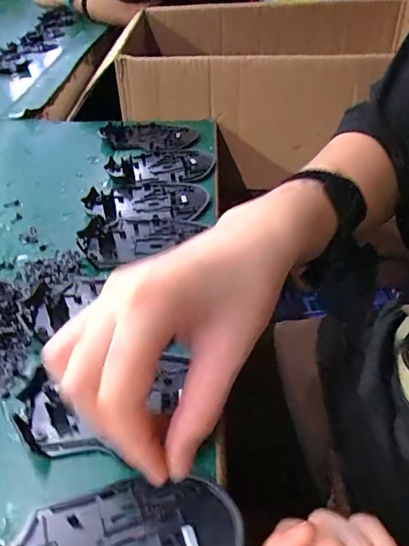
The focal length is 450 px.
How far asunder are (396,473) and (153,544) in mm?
218

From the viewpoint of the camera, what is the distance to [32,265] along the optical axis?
1.181 ft

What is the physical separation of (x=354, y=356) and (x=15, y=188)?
1.190 ft

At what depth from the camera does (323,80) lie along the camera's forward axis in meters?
0.655

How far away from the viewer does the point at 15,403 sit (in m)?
0.262

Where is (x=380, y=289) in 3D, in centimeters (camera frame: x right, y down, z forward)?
(14.3, 1.4, 36.3)

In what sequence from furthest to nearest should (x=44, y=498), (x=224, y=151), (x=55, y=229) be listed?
1. (x=224, y=151)
2. (x=55, y=229)
3. (x=44, y=498)

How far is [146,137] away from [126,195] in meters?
0.135

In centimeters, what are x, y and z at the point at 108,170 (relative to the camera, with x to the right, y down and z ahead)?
(-10.1, -10.7, 46.8)

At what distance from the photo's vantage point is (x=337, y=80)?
0.669m

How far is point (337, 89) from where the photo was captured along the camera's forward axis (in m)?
0.678

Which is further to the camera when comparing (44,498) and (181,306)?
(44,498)

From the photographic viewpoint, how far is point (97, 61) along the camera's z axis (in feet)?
2.698

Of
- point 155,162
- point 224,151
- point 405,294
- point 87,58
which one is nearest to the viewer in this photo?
point 405,294

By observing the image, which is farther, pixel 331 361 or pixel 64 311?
pixel 331 361

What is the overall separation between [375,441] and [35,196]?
376 millimetres

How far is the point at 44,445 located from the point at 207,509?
9.5cm

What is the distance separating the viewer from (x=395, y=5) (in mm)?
848

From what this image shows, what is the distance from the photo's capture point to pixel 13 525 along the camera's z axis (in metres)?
0.216

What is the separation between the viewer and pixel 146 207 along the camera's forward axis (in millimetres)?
429

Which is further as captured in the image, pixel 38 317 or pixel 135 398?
pixel 38 317

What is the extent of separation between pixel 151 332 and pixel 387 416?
0.263 meters

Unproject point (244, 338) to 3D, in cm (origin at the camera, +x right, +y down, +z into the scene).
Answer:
(1.8, 2.9, 19.8)
